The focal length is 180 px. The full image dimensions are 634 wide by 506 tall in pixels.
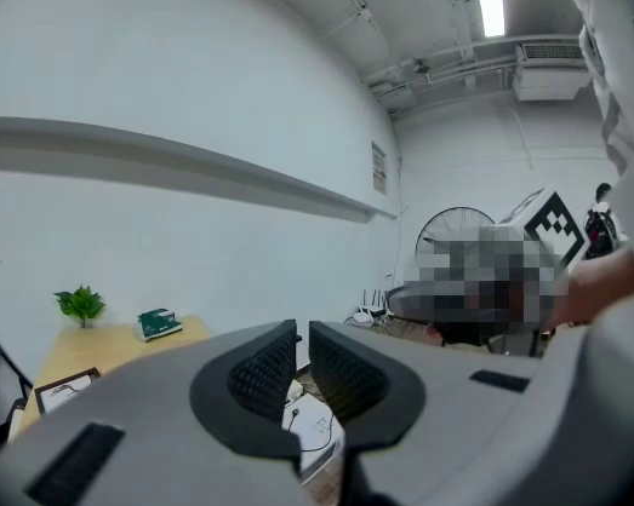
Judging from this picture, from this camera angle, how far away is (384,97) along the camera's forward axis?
1963 mm

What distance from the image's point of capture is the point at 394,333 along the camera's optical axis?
1.942 meters

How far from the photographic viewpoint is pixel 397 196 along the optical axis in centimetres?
242.1

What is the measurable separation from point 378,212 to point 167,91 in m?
2.150

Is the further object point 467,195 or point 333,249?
point 467,195

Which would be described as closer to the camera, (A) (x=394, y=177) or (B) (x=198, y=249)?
(B) (x=198, y=249)

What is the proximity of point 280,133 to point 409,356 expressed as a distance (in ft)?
3.644

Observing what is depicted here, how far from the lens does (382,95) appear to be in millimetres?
1921

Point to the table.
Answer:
[101, 351]

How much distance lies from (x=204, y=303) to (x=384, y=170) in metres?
2.316

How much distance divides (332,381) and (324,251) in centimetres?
141.5

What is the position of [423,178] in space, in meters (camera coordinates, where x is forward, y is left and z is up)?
(2.284, -1.536, 1.027)

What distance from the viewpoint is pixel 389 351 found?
0.075 meters

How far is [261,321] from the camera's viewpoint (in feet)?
3.571

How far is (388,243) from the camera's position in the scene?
95.47 inches

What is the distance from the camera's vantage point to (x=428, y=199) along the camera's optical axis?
2.256 metres

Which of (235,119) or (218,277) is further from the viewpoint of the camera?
(218,277)

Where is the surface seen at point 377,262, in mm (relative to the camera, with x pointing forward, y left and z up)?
(2288, -769, -123)
